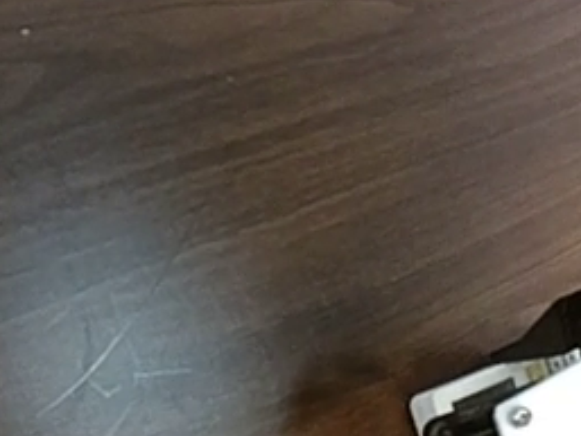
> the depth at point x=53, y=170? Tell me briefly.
I'd estimate 29.1 cm.
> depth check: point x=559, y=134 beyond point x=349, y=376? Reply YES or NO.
YES
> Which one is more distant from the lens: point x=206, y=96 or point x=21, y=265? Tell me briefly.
Point x=206, y=96 lies farther out.
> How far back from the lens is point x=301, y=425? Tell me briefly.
That's 30.0 cm.
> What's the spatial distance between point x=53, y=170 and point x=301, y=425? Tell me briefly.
It's about 14.2 cm.
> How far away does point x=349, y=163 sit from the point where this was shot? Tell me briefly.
About 35.3 cm.
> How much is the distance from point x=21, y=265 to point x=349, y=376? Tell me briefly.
About 14.0 cm apart.
